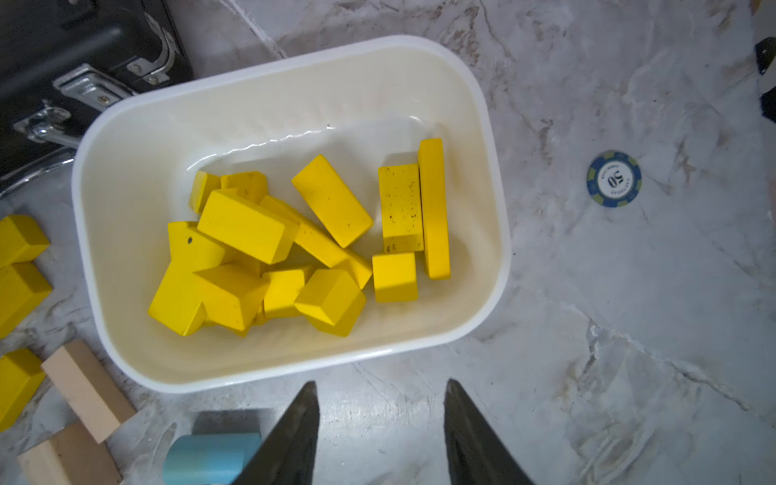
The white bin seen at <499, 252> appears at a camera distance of 0.153 m.
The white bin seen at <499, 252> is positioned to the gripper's right.
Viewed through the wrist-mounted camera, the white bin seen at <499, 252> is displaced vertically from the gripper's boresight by 0.014 m up.
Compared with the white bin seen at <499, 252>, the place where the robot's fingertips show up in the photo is lower.
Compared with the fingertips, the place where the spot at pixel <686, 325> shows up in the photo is higher.
